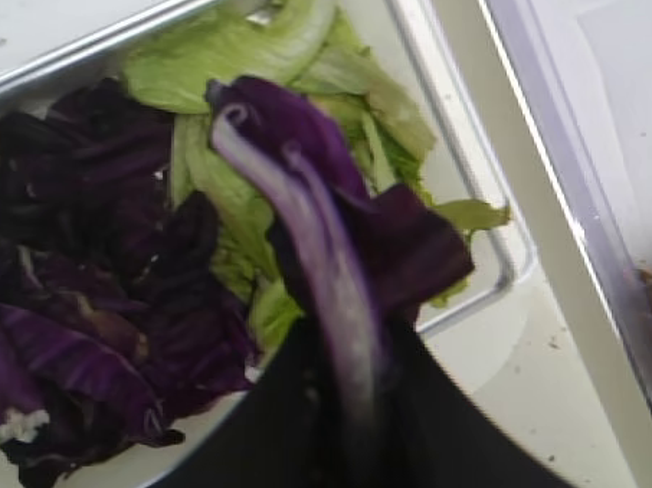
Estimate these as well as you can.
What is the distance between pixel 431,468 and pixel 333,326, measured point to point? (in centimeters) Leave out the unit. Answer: 3.7
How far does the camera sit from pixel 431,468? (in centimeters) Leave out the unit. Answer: 7.3
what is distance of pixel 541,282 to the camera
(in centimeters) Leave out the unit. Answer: 29.2
